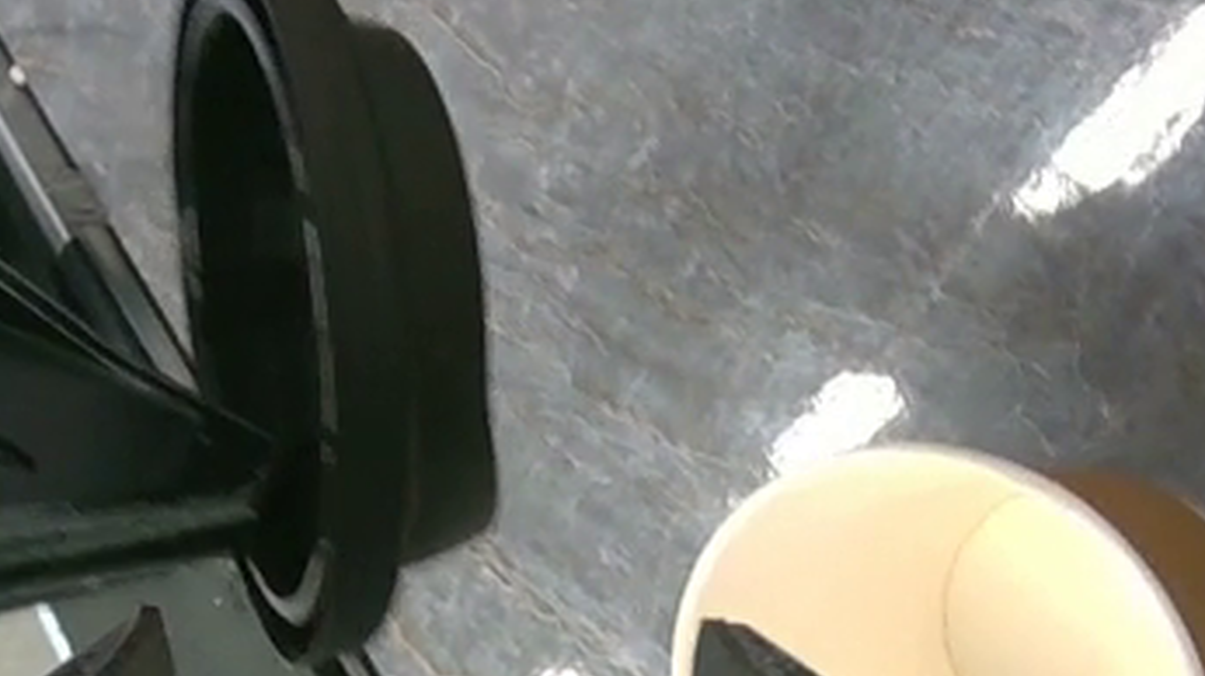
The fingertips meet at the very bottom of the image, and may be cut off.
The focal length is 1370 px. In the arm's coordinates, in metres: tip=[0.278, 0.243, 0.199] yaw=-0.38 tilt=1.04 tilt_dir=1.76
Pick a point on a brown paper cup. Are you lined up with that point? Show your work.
Brown paper cup: at (1056, 632)
Spot straight below the gripper: (1032, 524)
Gap right in the image: about 0.004 m
Gap up in the image: about -0.022 m
Image right, in the arm's axes = (cos(yaw), sin(yaw)) = (cos(-0.38), sin(-0.38)) = (0.929, -0.371)
Image up, in the arm's axes = (-sin(yaw), cos(yaw)) = (0.371, 0.929)
Move = gap right * image right + gap up * image up = 0.004 * (0.929, -0.371) + (-0.022) * (0.371, 0.929) = (-0.004, -0.022) m
New position = tip + move = (0.278, 0.243) + (-0.004, -0.022) = (0.274, 0.221) m
Distance to move = sqrt((-0.004)^2 + (-0.022)^2) = 0.022 m
Lined up (within 0.02 m)? 0.022 >= 0.02, so no
